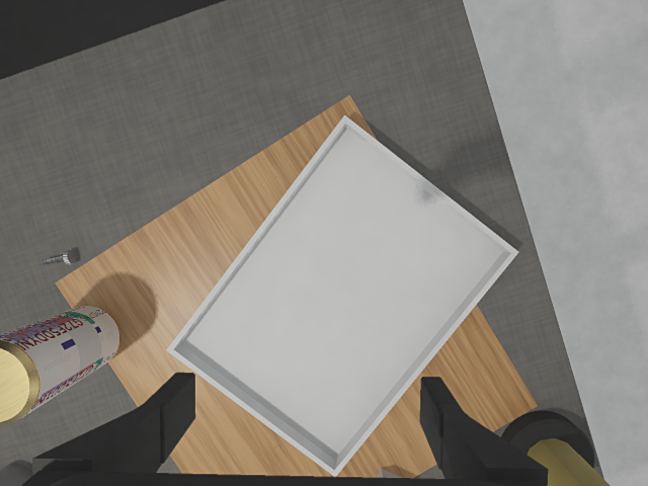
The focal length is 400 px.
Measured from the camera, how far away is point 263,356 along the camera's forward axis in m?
0.417

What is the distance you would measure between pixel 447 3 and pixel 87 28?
609 mm

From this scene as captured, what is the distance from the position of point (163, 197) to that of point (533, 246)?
379 mm

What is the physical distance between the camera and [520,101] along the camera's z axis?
131.0 cm

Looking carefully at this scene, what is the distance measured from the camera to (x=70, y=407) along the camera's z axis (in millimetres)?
431

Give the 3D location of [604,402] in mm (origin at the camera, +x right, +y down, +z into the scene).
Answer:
(968, 550, 1371)

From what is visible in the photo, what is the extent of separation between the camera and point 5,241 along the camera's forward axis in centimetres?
42.1

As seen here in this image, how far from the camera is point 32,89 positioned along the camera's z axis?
40.9 cm

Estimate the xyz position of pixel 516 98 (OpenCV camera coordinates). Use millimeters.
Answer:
(632, -473, 1309)

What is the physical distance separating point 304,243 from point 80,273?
23.5cm

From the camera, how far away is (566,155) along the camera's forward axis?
1317 millimetres

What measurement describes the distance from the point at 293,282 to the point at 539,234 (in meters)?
1.196

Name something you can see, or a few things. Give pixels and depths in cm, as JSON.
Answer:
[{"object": "tray", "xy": [341, 297], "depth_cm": 41.1}, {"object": "can", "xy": [32, 363], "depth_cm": 30.5}, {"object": "bolt", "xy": [66, 257], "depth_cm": 40.5}]

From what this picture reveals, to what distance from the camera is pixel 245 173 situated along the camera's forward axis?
408 mm

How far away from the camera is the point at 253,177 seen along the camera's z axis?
40.8cm
